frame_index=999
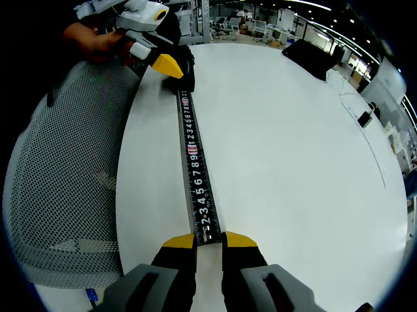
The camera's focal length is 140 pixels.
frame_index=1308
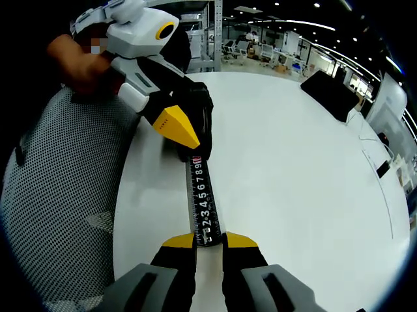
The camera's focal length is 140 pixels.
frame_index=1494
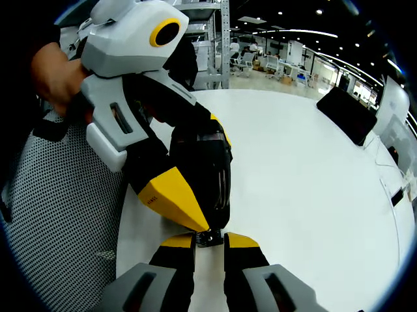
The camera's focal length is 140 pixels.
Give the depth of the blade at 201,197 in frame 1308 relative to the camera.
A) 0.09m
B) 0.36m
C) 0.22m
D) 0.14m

D

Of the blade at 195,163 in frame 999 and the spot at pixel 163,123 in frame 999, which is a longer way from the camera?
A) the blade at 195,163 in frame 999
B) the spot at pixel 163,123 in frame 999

B

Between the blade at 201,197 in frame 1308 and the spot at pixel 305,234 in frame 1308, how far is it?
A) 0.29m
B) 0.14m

B

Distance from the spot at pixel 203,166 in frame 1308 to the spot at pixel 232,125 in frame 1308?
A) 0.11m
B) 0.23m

A

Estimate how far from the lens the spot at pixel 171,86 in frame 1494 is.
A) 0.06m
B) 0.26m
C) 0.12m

C

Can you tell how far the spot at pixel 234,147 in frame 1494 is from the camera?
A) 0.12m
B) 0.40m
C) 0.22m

C

